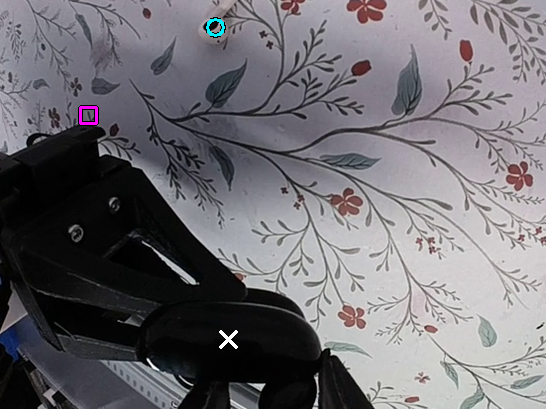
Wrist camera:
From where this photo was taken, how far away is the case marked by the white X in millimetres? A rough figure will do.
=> 81
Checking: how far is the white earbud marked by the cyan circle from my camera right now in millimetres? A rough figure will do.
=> 148
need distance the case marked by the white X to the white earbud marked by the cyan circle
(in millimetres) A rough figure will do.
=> 139
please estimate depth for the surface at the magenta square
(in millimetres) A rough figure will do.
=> 222
